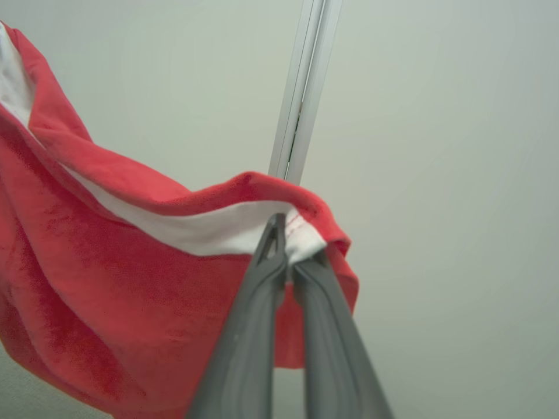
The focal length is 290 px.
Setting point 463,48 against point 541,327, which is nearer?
point 463,48

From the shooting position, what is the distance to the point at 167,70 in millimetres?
617

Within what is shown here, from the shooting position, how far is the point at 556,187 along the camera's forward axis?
0.476 m

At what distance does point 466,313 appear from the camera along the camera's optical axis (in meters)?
0.555

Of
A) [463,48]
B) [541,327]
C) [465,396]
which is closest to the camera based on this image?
[463,48]

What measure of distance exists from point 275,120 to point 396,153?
0.249 metres

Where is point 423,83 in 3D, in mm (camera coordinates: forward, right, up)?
(500, 263, 231)

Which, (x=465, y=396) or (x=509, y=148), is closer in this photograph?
(x=509, y=148)

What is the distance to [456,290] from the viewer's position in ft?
1.809

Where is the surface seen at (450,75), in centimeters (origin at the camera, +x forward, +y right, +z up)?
(48.7, 30.6, 24.0)

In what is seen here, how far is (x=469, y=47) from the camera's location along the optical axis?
471 millimetres

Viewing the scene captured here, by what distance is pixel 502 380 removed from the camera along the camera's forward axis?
0.560 meters

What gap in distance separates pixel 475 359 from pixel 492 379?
0.059m

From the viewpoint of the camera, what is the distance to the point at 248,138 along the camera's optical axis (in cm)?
60.1

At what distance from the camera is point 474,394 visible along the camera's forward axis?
58.0 cm

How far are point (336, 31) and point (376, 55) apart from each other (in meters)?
0.089

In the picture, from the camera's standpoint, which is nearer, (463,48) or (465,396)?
(463,48)

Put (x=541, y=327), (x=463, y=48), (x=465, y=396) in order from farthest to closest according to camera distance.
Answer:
(x=465, y=396) > (x=541, y=327) > (x=463, y=48)

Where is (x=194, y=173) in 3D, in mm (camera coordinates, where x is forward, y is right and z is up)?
(642, -189, 81)

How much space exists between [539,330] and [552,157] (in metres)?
0.344

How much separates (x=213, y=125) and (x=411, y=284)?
1.744ft

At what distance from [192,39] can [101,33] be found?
9.03 inches

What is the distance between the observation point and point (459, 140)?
50.3 cm
